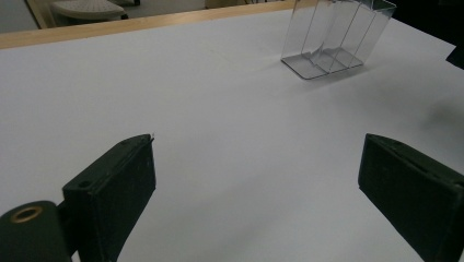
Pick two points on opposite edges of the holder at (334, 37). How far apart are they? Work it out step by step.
True size ≈ 13.2 cm
Edges: (286, 39), (378, 39)
Size in the image = 378 - 286 = 92 px
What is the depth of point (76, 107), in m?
0.245
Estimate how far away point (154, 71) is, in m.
0.301
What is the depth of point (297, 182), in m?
0.207
